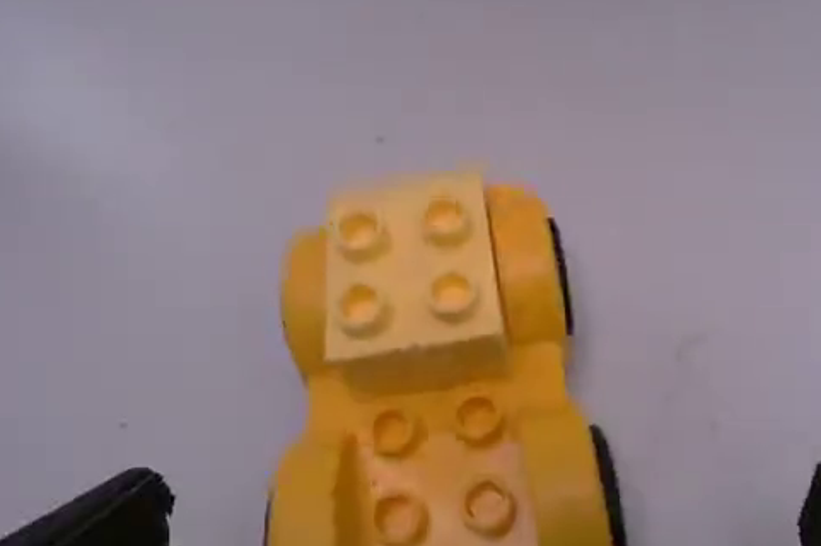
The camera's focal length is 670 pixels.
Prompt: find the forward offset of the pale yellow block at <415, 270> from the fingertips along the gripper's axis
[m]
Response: 0.041 meters forward.

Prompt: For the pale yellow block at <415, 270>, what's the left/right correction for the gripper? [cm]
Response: My estimate is 1.4 centimeters left.

